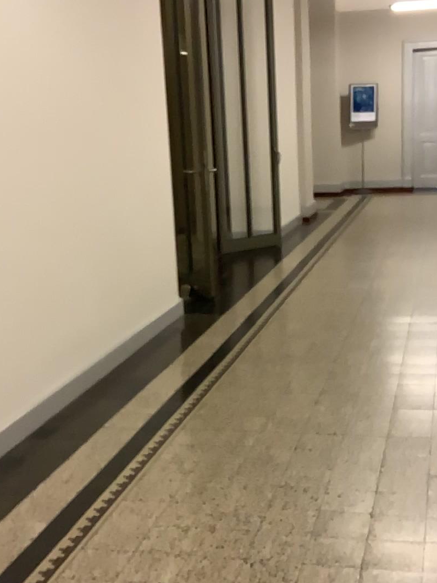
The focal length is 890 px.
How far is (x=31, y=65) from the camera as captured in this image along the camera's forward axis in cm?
446

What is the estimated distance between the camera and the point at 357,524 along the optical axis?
322cm

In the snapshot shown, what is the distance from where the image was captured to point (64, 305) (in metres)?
4.80

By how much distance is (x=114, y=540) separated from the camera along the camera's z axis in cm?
321

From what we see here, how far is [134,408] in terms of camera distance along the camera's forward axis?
4.58 meters

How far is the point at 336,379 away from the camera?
4.89 m

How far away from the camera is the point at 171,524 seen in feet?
10.9

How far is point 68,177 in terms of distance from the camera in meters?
4.88
